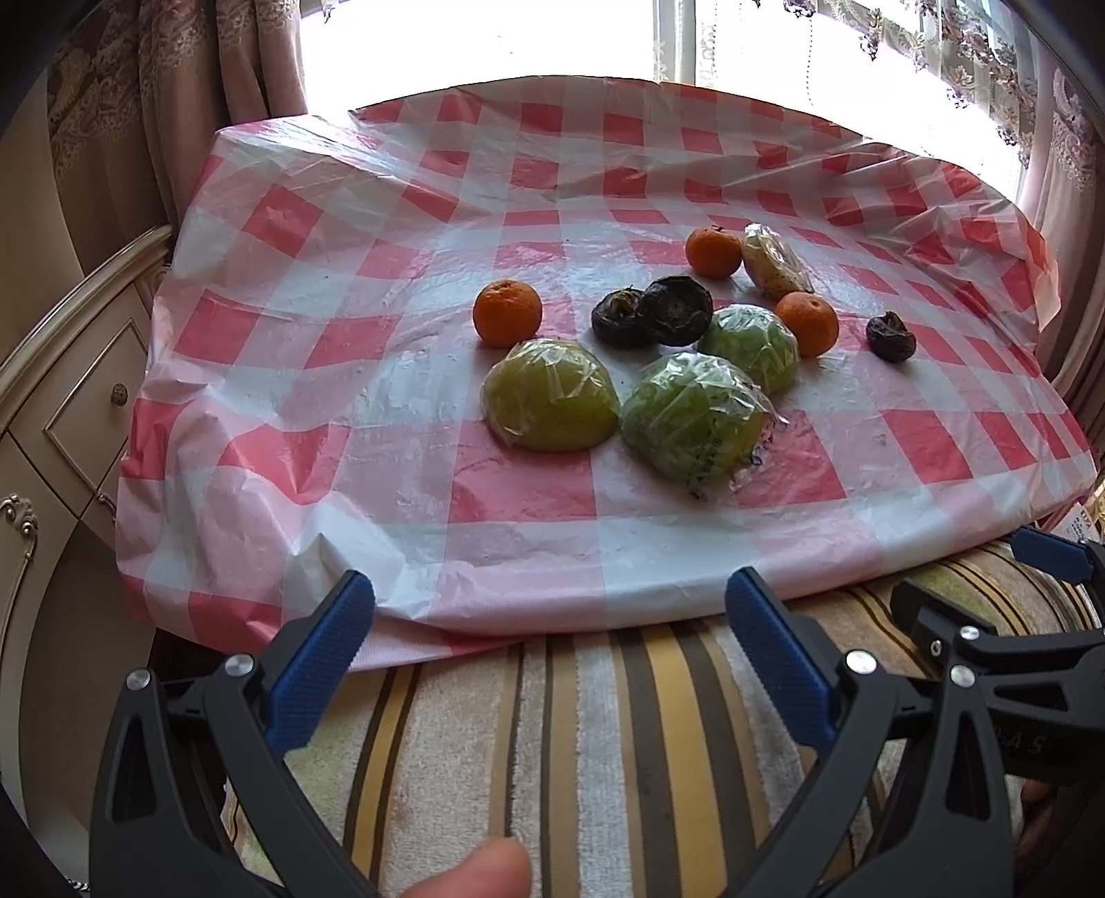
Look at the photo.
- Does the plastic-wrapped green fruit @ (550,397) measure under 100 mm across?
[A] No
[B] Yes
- B
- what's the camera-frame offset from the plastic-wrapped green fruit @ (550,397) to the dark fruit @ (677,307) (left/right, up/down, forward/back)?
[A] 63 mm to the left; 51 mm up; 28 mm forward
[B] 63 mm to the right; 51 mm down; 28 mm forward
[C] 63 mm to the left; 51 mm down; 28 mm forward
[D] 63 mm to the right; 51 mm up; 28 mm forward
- D
